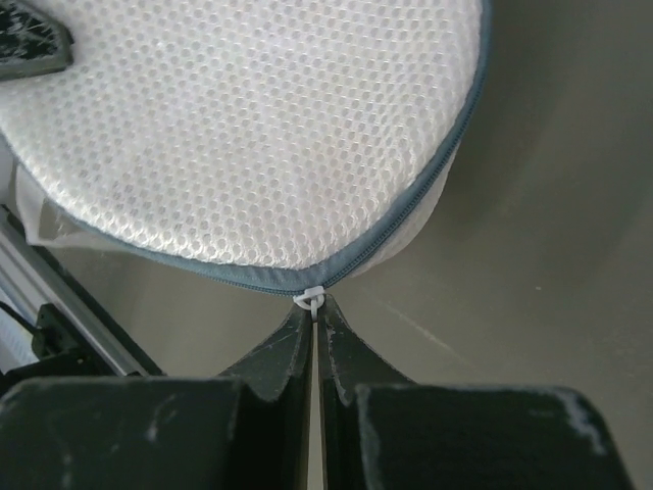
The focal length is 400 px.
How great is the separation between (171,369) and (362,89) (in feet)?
1.070

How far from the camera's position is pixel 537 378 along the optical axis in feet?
0.709

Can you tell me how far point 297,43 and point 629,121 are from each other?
16.4 cm

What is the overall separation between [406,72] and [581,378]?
0.182 m

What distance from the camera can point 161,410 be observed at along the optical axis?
0.032m

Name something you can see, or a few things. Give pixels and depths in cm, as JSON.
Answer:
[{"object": "zip", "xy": [314, 297], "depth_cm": 12.3}]

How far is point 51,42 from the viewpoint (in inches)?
4.92

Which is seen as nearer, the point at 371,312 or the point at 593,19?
the point at 593,19

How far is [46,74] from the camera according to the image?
12.9 centimetres

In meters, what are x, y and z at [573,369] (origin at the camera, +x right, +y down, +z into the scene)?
(0.130, 0.063, 0.207)

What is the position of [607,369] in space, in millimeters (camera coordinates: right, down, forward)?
(142, 61, 200)

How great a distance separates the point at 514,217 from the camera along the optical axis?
0.216m

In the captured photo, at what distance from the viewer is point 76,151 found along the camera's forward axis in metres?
0.126

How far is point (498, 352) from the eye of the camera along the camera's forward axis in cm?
22.5

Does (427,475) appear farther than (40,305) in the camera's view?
No

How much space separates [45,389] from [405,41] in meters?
0.128

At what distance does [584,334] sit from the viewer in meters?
0.204

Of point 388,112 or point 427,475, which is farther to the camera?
point 388,112
